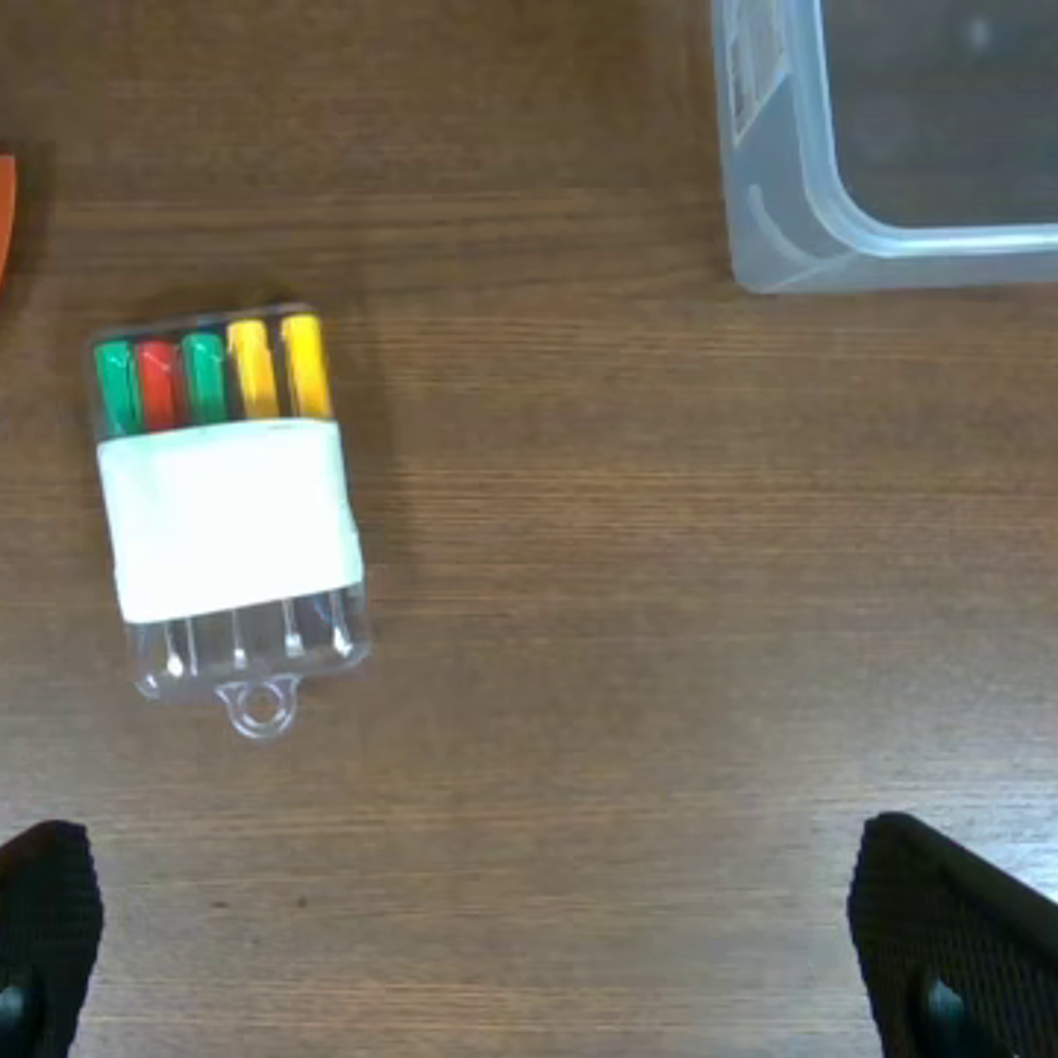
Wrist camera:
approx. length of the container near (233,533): 12.8 centimeters
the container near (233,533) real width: 6.9 centimeters
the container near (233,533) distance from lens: 27.6 centimeters
